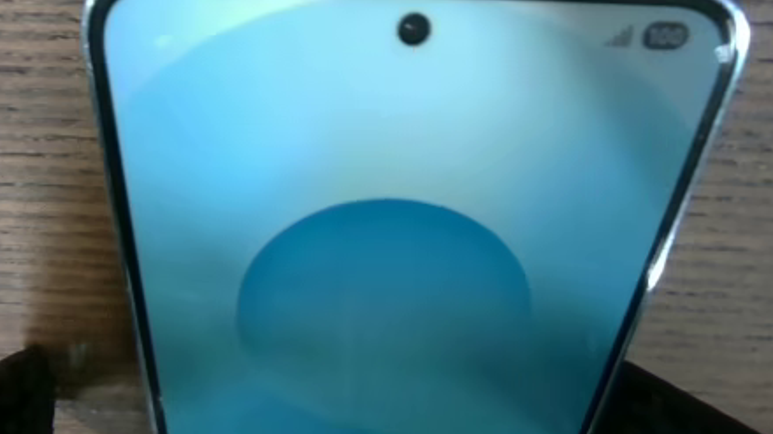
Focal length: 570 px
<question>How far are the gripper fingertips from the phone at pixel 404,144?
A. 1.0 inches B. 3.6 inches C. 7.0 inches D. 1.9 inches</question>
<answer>D</answer>
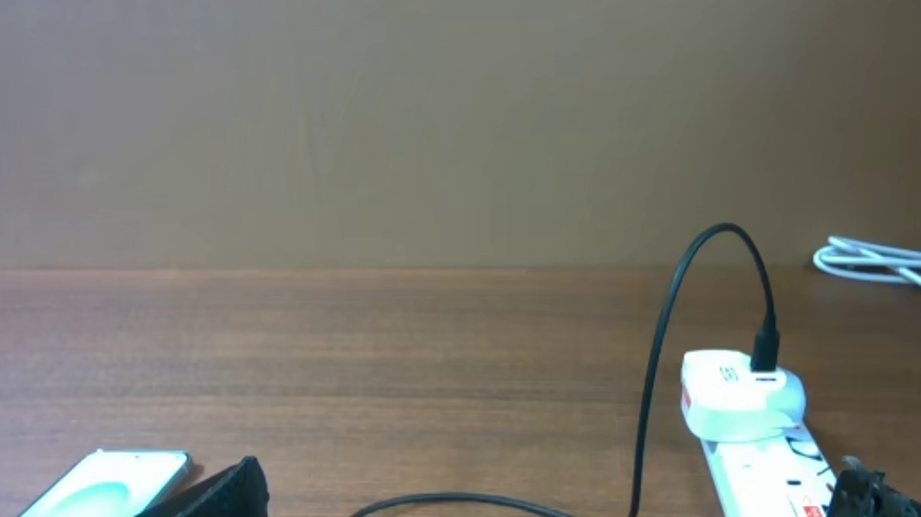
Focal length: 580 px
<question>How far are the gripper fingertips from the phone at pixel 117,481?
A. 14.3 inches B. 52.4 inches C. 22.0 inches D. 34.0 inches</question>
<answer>A</answer>
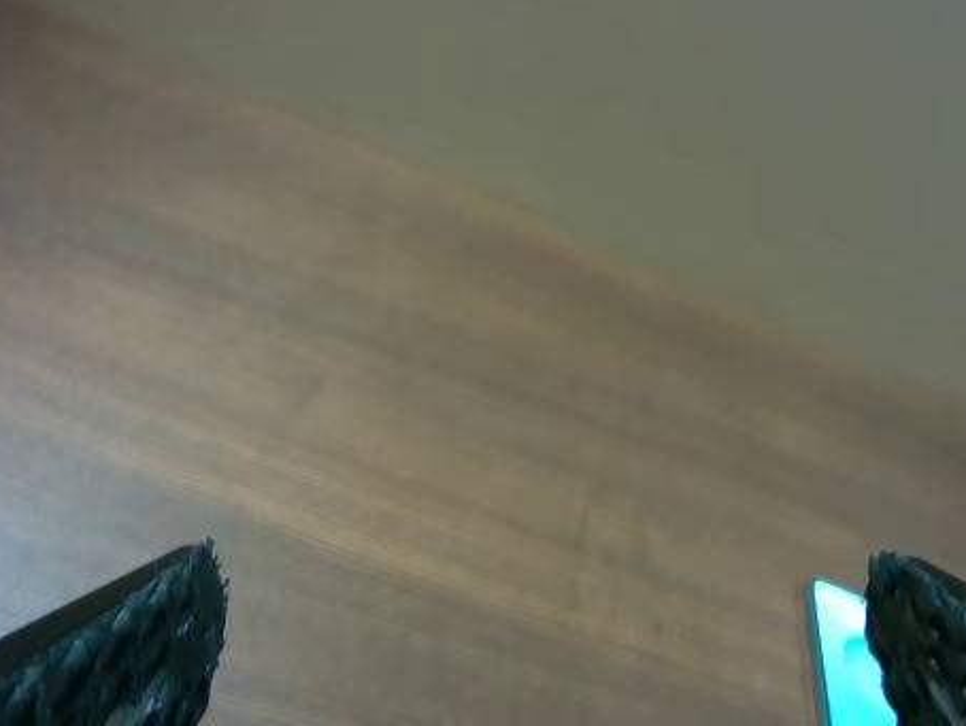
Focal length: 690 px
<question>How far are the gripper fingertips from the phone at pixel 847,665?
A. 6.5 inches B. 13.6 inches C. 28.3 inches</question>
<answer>B</answer>
